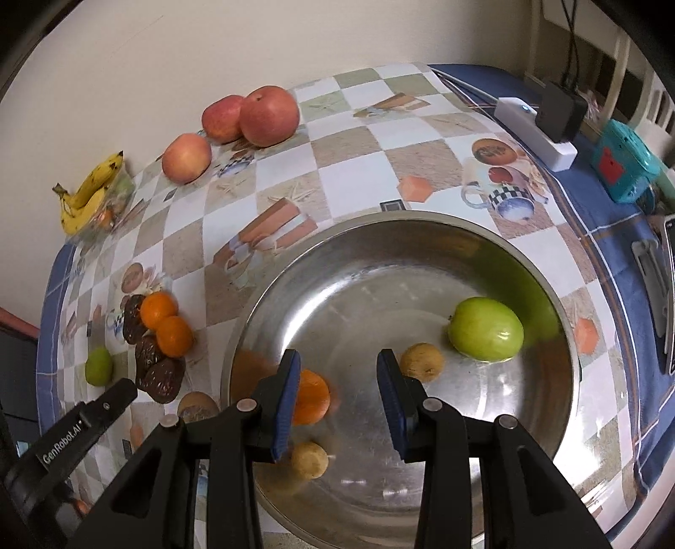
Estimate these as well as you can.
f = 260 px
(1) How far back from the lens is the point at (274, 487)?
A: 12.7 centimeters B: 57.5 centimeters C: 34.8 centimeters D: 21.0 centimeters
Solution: A
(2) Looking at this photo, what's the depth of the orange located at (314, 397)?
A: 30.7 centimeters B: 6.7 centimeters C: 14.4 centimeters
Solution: C
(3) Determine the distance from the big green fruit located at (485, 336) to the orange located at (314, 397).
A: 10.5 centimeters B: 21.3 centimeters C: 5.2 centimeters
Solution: A
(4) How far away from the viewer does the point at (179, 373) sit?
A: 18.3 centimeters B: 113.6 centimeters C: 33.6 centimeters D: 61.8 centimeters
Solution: A
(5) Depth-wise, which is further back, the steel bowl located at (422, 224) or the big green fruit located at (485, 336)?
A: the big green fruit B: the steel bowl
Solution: B
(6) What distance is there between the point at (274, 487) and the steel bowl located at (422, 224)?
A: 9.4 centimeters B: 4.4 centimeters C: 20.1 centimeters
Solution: C
